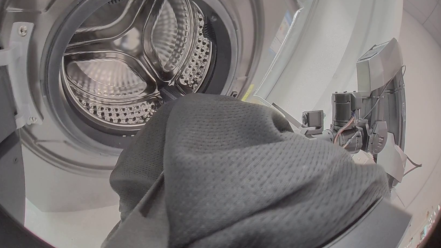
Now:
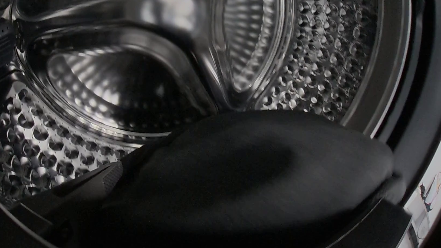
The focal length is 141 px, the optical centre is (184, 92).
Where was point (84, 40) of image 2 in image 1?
[87, 56]
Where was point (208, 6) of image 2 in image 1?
[142, 38]
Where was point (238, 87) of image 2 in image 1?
[165, 69]
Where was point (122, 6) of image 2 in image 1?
[105, 42]
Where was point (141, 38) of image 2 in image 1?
[115, 54]
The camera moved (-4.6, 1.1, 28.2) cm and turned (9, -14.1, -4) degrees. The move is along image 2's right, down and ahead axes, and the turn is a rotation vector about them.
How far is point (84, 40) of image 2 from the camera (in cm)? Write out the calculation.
Match in image 1: (87, 56)
Lens distortion: too large to triangulate
Estimated depth ≈ 16.6 cm
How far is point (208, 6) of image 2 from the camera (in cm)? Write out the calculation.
Match in image 1: (142, 38)
Lens distortion: too large to triangulate
Estimated depth ≈ 17.1 cm
